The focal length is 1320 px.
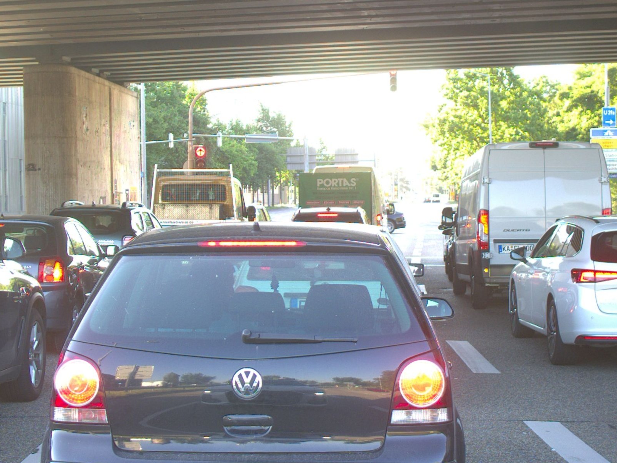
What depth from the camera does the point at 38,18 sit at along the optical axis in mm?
24359

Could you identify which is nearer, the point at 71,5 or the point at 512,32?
the point at 71,5

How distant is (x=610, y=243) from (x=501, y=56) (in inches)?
856

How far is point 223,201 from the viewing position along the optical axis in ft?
96.0

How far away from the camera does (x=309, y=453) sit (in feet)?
15.2

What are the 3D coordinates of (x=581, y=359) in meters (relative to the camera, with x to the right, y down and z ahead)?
(2.65, 1.24, 12.89)

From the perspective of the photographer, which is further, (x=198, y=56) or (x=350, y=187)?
(x=198, y=56)

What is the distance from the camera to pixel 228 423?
4612 millimetres

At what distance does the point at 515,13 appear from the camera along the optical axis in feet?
82.9

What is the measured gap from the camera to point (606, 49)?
32272 mm

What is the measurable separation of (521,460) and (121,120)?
27422 mm

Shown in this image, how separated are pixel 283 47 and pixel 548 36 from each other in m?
5.94

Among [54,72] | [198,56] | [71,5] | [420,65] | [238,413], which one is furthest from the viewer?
[420,65]

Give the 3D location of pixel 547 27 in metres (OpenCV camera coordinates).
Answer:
(5.19, -4.39, 28.76)

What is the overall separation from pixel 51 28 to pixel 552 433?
1902cm

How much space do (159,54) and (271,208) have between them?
793cm

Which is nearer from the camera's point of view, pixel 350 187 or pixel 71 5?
pixel 71 5

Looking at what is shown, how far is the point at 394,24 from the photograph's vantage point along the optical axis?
26.6 m

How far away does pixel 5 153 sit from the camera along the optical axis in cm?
7499

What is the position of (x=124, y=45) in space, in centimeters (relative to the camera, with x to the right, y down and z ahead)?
(-431, -433, 3087)

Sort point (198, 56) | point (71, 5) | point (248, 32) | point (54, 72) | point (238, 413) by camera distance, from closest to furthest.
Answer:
point (238, 413) → point (71, 5) → point (248, 32) → point (54, 72) → point (198, 56)

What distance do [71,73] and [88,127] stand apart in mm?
1362

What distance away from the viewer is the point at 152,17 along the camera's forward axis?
81.6ft
